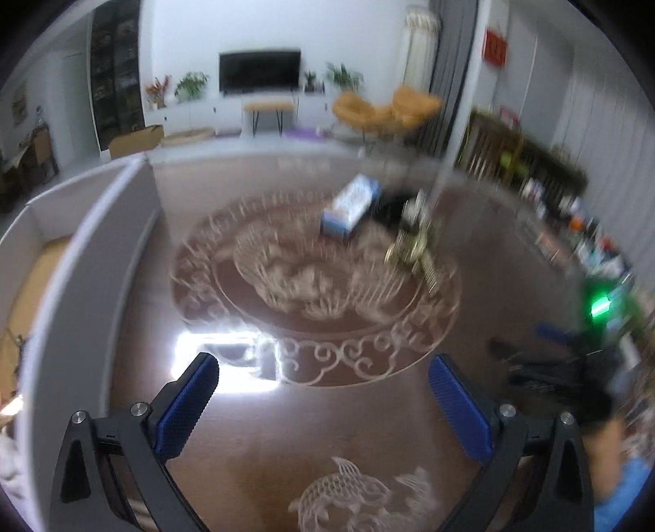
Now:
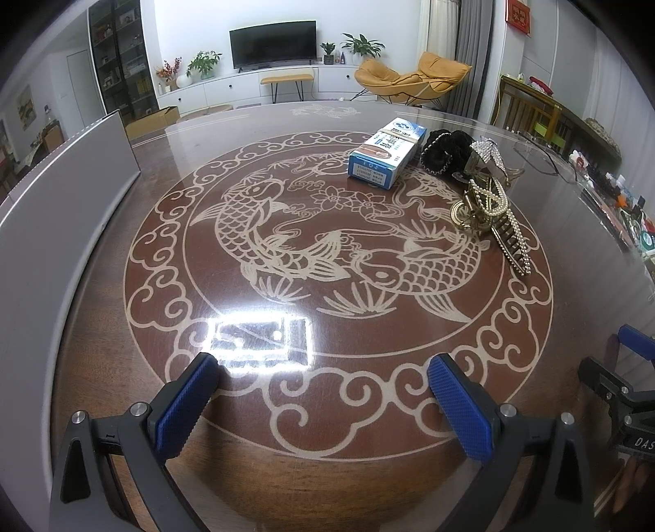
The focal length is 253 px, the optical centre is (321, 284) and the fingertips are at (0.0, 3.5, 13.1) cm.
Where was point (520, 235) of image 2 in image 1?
[433, 269]
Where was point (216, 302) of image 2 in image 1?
[243, 309]
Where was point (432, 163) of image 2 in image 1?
[378, 218]
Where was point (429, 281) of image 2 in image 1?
[365, 297]
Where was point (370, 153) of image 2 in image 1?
[335, 212]
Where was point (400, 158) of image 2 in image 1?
[355, 217]
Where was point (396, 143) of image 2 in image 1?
[354, 203]
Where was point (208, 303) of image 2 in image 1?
[239, 310]
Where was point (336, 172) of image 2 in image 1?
[312, 224]
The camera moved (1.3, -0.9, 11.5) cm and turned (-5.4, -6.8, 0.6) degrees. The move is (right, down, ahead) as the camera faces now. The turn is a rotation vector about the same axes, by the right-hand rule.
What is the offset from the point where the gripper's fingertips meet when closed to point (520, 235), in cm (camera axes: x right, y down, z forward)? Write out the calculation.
Same point in image 1: (433, 269)
Lens distortion: too large to triangulate
Depth ≈ 14.2 cm
Right of the camera ≈ 14.9 cm
Down from the camera ≈ -3.6 cm
Offset = (right, down, depth) - fingertips = (14.9, -3.6, 14.2) - (0.0, 3.5, 13.1) = (14.9, -7.1, 1.1) cm
Would the fingertips close on that exact spot? no
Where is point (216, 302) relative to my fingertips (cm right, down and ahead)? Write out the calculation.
Same point in image 1: (243, 309)
Lens distortion: too large to triangulate
Depth ≈ 13.9 cm
Right of the camera ≈ -6.1 cm
Down from the camera ≈ 1.1 cm
Offset = (right, down, depth) - fingertips = (-6.1, 1.1, 13.9) - (0.0, 3.5, 13.1) = (-6.1, -2.4, 0.8) cm
Would the fingertips close on that exact spot? no
